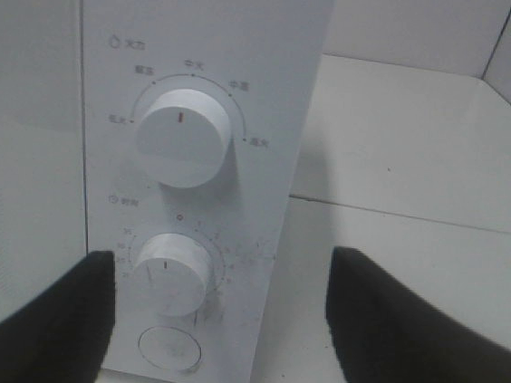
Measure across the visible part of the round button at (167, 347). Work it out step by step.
Real size ≈ 3.5 cm
Endpoints: (139, 345), (200, 351)
Size in pixels = √((200 − 139)² + (351 − 345)²) = 61 px
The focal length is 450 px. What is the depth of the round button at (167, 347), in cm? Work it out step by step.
Depth = focal length × real size / size in pixels = 450 × 3.5 / 61 = 25.8 cm
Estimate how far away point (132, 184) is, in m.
0.205
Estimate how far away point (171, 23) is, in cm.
16.9
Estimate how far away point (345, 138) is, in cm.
62.0
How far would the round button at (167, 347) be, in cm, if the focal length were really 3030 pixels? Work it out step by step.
Depth = focal length × real size / size in pixels = 3030 × 3.5 / 61 = 173.9 cm
